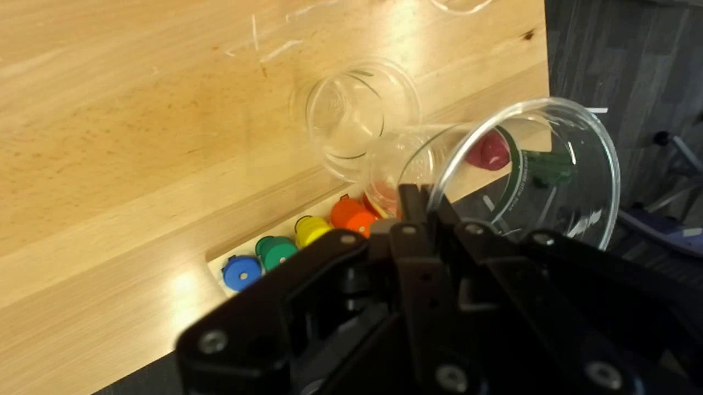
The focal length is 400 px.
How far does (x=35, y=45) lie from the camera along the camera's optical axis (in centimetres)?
30.4

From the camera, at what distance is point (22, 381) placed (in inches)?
14.35

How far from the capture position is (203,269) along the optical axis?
39.8 centimetres

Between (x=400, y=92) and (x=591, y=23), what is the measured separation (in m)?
1.701

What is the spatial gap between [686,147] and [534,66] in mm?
2269

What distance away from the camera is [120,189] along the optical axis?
13.78 inches

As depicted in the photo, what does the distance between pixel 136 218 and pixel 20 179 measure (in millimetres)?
88

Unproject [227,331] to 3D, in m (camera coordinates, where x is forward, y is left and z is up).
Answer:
(0.084, 0.026, -0.028)

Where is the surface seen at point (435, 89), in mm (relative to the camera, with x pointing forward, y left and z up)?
(436, -89, 119)

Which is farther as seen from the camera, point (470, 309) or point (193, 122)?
point (193, 122)

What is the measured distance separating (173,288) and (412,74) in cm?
32.2

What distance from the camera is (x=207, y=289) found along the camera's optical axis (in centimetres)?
40.5

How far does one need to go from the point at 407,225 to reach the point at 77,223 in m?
0.334

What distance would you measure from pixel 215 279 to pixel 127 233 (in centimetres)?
9.2

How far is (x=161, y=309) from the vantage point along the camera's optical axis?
393mm

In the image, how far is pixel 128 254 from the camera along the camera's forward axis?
0.368 meters

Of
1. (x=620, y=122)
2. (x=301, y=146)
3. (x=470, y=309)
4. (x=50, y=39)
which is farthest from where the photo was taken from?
(x=620, y=122)

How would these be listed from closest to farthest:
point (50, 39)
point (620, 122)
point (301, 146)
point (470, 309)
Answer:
point (470, 309) → point (50, 39) → point (301, 146) → point (620, 122)

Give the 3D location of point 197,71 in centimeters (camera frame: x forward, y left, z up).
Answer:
(34.7, 13.4, 11.0)

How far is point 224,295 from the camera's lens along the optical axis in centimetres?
41.4

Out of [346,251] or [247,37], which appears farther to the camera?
[247,37]

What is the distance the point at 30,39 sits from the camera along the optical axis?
0.302 metres

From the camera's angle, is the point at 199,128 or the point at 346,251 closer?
the point at 346,251
